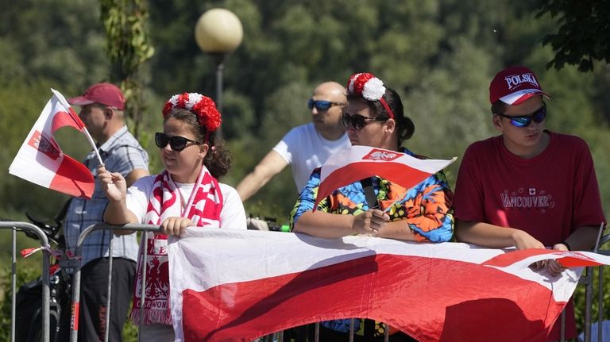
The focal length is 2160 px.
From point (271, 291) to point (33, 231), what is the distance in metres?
1.67

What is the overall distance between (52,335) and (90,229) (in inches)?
116

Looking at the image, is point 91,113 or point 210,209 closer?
point 210,209

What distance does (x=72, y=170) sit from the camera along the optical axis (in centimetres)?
1183

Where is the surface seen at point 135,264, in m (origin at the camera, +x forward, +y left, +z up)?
(14.08, 1.11, -0.61)

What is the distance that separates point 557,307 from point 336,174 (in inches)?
51.1

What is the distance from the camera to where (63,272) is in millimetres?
12133

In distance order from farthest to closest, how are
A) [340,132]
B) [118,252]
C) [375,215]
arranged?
[340,132]
[118,252]
[375,215]

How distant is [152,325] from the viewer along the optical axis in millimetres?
11383

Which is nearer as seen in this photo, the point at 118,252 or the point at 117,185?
the point at 117,185

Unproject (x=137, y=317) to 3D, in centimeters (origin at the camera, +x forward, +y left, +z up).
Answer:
(1141, 88, -78)

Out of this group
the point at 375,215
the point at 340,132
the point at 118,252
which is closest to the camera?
the point at 375,215

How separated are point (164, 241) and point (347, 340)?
1.18 meters

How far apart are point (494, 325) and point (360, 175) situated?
1.05 meters

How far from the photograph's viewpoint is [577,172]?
11.0 metres

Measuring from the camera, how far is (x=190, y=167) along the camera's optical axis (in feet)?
37.6

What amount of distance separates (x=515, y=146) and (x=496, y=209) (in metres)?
0.34

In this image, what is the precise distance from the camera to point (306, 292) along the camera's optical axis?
10.9 m

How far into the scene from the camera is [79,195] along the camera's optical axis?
38.7 feet

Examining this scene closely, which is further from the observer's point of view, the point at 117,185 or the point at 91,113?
the point at 91,113

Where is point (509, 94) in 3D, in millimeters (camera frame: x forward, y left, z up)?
(10891, -1033, 385)

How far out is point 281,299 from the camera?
10898 mm

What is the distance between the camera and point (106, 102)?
1469 cm
